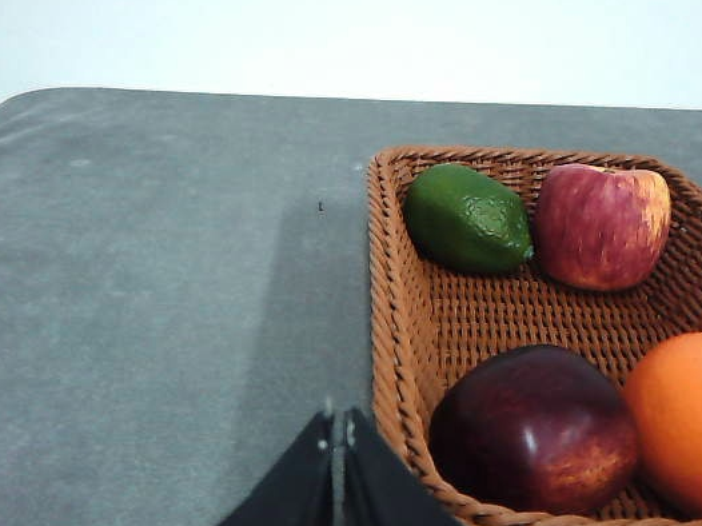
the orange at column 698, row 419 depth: 20.4cm
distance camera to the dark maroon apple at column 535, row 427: 19.3cm
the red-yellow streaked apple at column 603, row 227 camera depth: 32.3cm
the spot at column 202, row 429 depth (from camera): 27.5cm
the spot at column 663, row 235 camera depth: 33.3cm
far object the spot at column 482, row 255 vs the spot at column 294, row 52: The spot at column 294, row 52
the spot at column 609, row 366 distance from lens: 30.8cm
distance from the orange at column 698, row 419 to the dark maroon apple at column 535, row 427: 5.9cm
